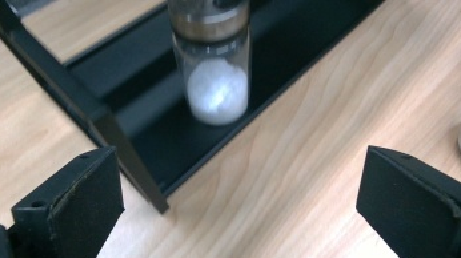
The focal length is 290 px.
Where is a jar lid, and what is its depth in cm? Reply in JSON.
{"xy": [205, 20], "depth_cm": 20.0}
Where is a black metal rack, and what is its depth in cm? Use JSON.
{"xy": [116, 87], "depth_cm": 31.0}
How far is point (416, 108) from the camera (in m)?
0.285
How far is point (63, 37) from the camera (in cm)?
35.0
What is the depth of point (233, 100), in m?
0.259
